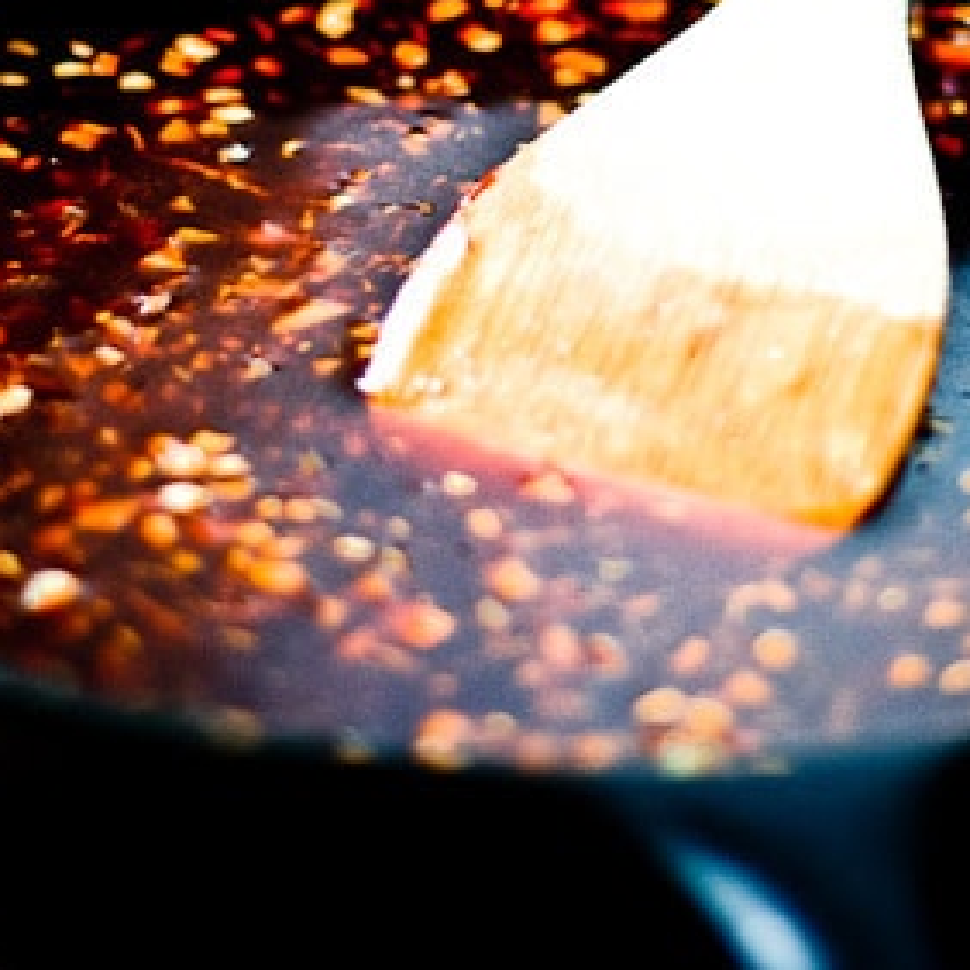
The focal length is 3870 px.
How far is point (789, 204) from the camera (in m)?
0.465
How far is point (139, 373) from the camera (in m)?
0.454
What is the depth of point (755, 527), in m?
0.433
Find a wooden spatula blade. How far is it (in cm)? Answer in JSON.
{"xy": [693, 283], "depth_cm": 45.7}
